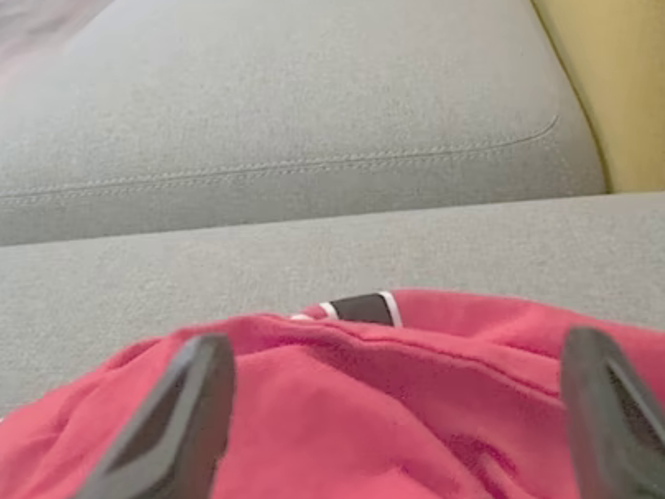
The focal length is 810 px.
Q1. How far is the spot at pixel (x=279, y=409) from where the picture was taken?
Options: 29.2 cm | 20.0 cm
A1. 20.0 cm

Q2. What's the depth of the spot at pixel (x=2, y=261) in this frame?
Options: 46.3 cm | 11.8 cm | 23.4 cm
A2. 46.3 cm

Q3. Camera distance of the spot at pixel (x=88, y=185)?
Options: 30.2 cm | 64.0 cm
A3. 64.0 cm

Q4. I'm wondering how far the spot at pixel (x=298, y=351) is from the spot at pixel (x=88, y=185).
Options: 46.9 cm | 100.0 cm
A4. 46.9 cm

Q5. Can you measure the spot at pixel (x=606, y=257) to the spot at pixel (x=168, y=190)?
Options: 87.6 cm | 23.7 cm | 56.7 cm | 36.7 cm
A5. 36.7 cm

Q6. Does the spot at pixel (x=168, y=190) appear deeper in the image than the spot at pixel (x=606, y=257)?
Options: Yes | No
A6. Yes

